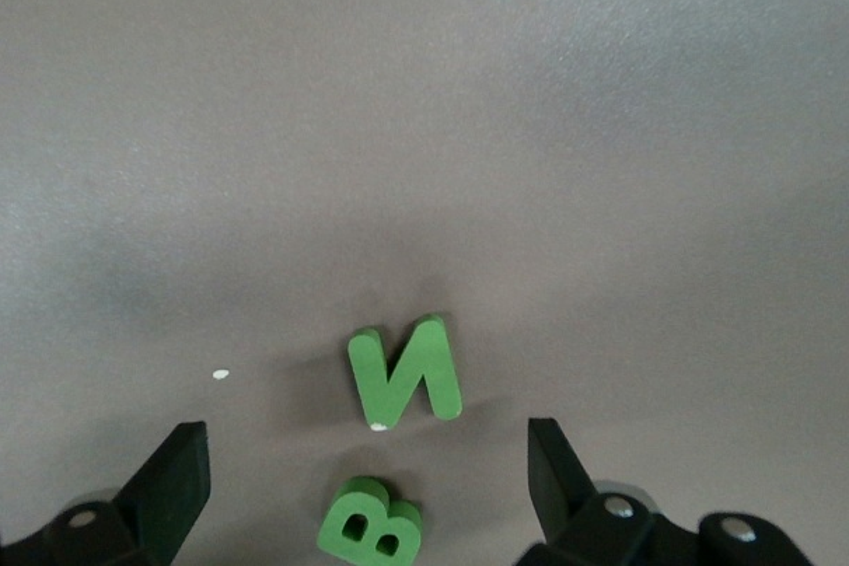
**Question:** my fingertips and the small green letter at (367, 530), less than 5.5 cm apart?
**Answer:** Yes.

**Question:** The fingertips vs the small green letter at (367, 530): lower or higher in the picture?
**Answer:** Higher.

